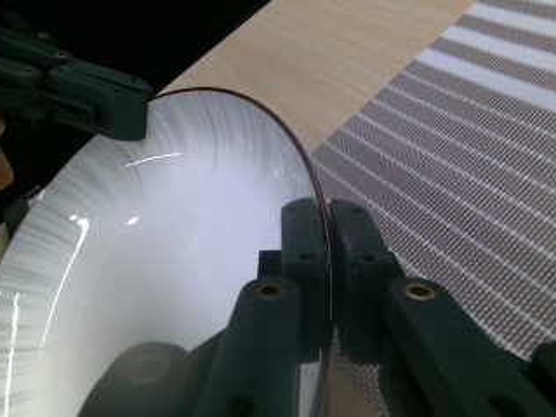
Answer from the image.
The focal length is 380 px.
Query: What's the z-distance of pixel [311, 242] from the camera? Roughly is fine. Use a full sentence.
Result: The camera depth at pixel [311, 242] is 8 cm.
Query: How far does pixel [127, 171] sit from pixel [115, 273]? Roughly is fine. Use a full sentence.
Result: In the real scene, pixel [115, 273] and pixel [127, 171] are separated by 5 cm, point to point.
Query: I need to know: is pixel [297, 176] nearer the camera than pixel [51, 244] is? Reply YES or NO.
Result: YES.
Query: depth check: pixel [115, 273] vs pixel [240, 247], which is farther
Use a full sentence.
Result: From the camera's viewpoint, the farther of pixel [115, 273] and pixel [240, 247] is pixel [115, 273].
